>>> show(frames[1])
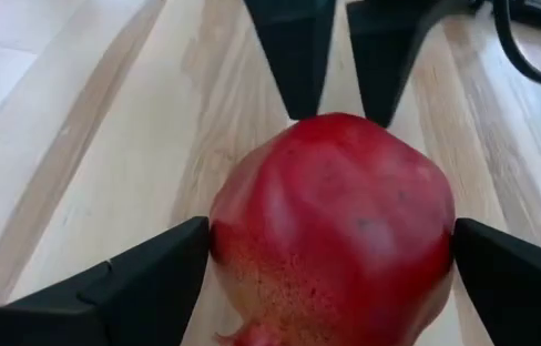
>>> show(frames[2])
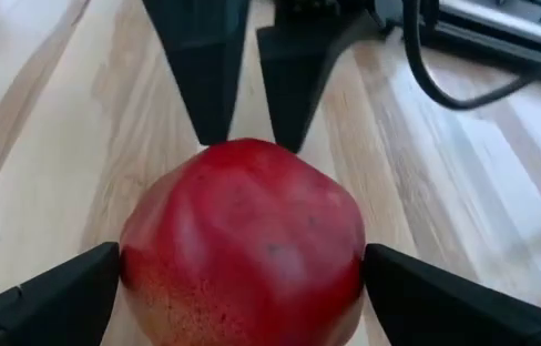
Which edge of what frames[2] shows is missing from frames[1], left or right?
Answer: Right
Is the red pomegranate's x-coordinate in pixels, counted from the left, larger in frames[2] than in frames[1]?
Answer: No
